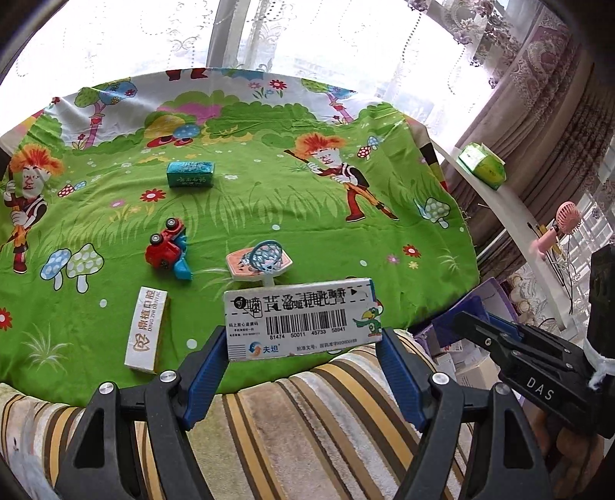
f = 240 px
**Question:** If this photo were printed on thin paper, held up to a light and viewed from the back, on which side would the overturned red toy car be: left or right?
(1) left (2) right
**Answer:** 2

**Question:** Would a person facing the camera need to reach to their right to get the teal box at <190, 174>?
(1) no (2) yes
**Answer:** 2

